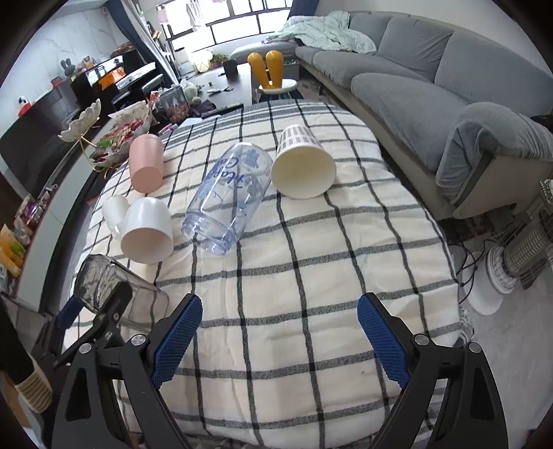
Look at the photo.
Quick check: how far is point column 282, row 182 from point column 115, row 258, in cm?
It comes to 27.7 centimetres.
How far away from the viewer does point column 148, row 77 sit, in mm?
The depth is 1776 millimetres.
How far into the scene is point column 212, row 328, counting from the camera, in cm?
It's 19.0 centimetres away.
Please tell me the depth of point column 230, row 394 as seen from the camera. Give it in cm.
15.3 centimetres from the camera.
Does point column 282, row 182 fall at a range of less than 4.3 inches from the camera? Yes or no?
No
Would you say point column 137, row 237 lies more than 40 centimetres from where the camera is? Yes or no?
No
